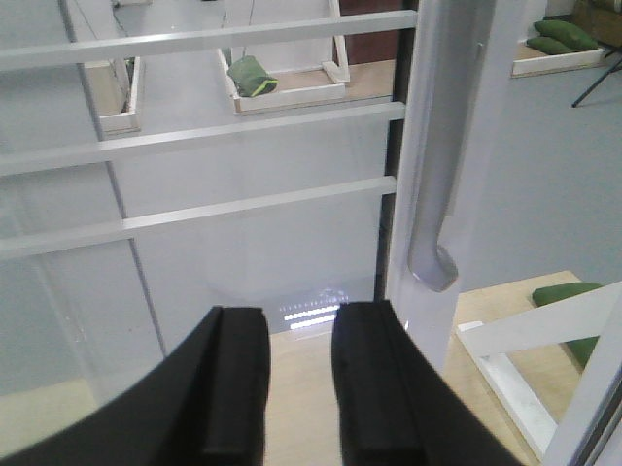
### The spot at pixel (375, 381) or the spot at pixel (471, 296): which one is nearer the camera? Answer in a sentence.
Comparing the spot at pixel (375, 381) with the spot at pixel (471, 296), the nearer to the camera is the spot at pixel (375, 381).

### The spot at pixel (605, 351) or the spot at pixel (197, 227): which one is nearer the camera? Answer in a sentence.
Comparing the spot at pixel (605, 351) with the spot at pixel (197, 227), the nearer to the camera is the spot at pixel (197, 227).

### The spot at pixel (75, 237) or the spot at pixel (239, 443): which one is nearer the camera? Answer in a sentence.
Comparing the spot at pixel (75, 237) with the spot at pixel (239, 443), the nearer to the camera is the spot at pixel (239, 443).

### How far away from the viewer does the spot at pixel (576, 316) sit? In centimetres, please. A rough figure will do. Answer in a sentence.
From where the picture was taken, the spot at pixel (576, 316) is about 84 cm away.

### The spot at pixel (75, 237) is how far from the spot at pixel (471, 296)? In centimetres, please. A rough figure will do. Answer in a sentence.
Measured in 3D, the distance from the spot at pixel (471, 296) to the spot at pixel (75, 237) is 99 cm.

